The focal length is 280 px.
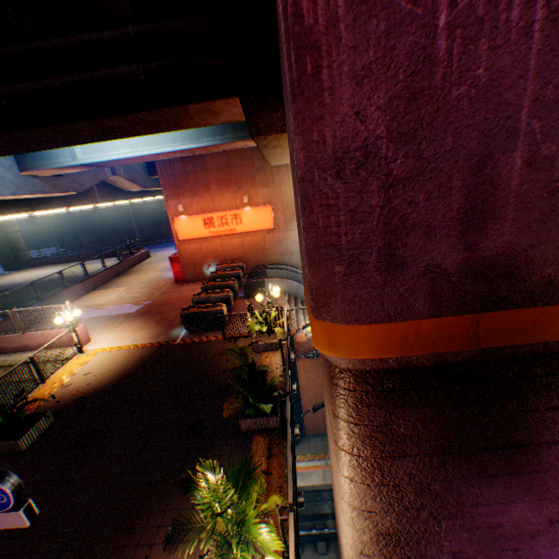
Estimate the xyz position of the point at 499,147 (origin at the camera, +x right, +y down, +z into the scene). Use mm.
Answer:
(1391, -838, 1770)

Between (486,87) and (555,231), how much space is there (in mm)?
1090

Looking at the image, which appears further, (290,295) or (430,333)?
(290,295)

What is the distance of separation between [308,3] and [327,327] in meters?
2.12

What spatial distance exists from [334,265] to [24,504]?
492 cm

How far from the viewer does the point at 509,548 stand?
319cm

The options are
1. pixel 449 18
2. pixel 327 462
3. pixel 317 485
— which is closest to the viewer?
pixel 449 18

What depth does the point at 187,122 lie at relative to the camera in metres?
6.64

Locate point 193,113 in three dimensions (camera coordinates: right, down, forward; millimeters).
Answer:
(-1820, -3521, 5914)

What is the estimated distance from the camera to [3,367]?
43.6ft

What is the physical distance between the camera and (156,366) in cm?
1078

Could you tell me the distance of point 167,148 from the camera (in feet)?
34.7

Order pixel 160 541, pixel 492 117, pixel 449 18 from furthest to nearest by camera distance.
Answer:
pixel 160 541 > pixel 492 117 > pixel 449 18

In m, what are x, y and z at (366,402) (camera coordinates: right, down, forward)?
(0.79, 1.11, 2.54)

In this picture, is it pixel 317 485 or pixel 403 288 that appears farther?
pixel 317 485

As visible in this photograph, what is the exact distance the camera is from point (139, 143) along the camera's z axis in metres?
10.5

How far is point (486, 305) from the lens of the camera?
213cm

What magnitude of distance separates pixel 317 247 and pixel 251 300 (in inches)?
543

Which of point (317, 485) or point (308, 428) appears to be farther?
point (308, 428)

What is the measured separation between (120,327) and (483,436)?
15682 mm

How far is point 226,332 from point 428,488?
964cm

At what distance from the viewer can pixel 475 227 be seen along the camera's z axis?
76.2 inches

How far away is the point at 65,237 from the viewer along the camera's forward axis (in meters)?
49.0
